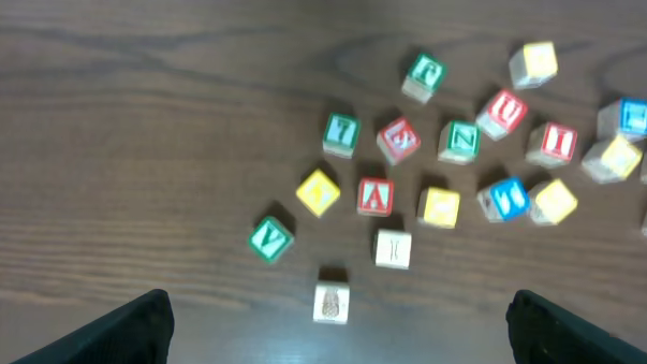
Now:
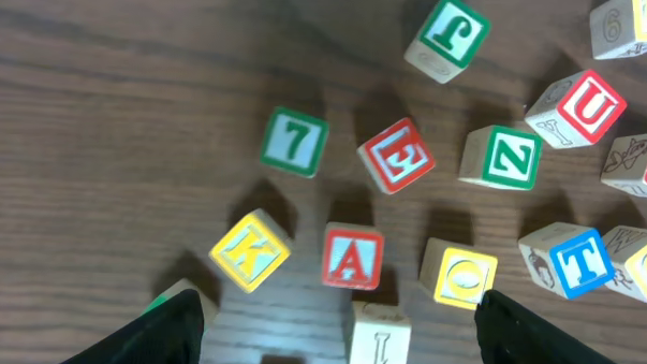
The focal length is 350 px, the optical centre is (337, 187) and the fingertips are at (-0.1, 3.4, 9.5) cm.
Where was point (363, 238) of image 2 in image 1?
[382, 182]
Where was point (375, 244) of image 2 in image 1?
[388, 186]
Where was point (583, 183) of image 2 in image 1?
[514, 158]
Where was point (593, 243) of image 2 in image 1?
[516, 185]
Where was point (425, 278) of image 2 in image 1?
[420, 214]
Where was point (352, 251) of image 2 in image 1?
[375, 191]
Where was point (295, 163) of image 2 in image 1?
[343, 142]
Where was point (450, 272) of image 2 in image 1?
[433, 202]
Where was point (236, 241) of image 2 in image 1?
[309, 186]
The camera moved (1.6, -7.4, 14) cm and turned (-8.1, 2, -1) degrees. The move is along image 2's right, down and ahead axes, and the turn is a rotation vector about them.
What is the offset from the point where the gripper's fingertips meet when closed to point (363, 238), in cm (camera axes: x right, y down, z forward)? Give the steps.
Same point in image 1: (382, 182)
Lens distortion: small
Corrected for the turn = (382, 182) rotated by (8.1, -2, 1) degrees = (371, 133)
Parallax in y = 133 - 238 = -105 px
Pixels from centre = 133 - 187 = -54 px
Depth = (focal length * move down - pixels from centre * move ahead) / parallax = (350 * (-7.4) - (-54) * 14) / (-105) = (-2590 - (-756)) / (-105) = -1834 / (-105) = 17.5 cm
Right of the camera = (x - centre x) * depth / focal length = (363 - 337) * 17.5 / 350 = 1.3 cm
Down from the camera = (y - centre y) * depth / focal length = (238 - 187) * 17.5 / 350 = 2.5 cm
Offset = (right, down, depth) - fingertips = (1.3, 2.5, 17.5) - (-0.1, 3.4, 9.5) = (1.4, -0.9, 8.0) cm
If I closed now, would that point be between the fingertips? no
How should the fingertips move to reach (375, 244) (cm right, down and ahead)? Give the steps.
Same point in image 1: (388, 186)
Lens distortion: small
Corrected for the turn = (388, 186) rotated by (8.1, -2, 1) degrees = (376, 137)
Parallax in y = 137 - 244 = -107 px
Pixels from centre = 137 - 187 = -50 px
Depth = (focal length * move down - pixels from centre * move ahead) / parallax = (350 * (-7.4) - (-50) * 14) / (-107) = (-2590 - (-700)) / (-107) = -1890 / (-107) = 17.7 cm
Right of the camera = (x - centre x) * depth / focal length = (375 - 337) * 17.7 / 350 = 1.9 cm
Down from the camera = (y - centre y) * depth / focal length = (244 - 187) * 17.7 / 350 = 2.9 cm
Offset = (right, down, depth) - fingertips = (1.9, 2.9, 17.7) - (-0.1, 3.4, 9.5) = (2.0, -0.5, 8.2) cm
If I closed now, would that point be between the fingertips? no
